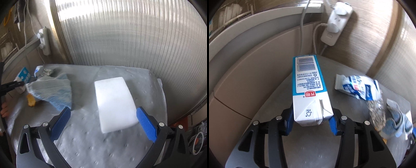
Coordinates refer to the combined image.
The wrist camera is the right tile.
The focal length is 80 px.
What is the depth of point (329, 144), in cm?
10.5
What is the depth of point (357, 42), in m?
0.213
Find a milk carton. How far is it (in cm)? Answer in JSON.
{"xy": [311, 93], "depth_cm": 9.2}
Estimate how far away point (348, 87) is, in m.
0.151
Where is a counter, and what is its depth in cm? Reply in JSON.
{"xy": [312, 146], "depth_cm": 10.3}
